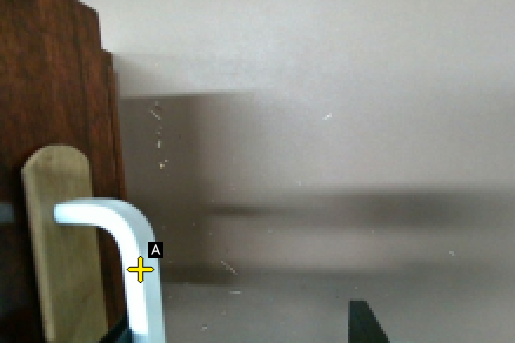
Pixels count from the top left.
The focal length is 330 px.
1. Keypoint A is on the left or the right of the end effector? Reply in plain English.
Hmm, left.
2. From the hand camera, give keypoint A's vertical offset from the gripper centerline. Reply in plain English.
I'd say 36mm up.
